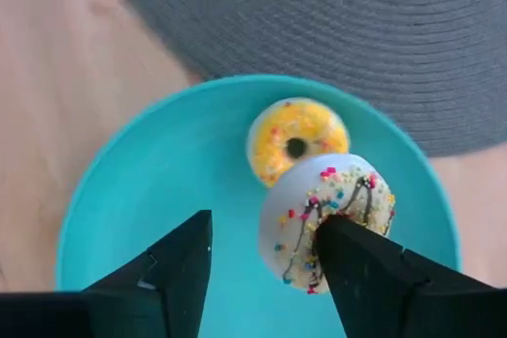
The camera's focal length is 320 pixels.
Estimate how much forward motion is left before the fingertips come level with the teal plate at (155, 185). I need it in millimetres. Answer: 56 mm
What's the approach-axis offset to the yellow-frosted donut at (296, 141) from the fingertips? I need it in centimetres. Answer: 4.9 cm
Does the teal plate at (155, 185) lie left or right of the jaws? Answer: left
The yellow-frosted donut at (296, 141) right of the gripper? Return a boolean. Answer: true
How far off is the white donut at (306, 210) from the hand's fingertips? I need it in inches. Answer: 0.9 in
